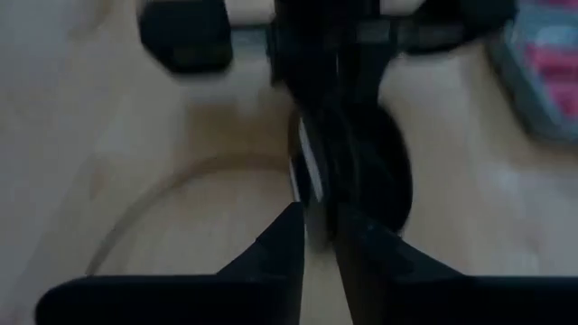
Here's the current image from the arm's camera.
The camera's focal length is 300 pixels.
The spool at pixel (357, 171) lies roughly thirty-one millimetres from the fingertips.
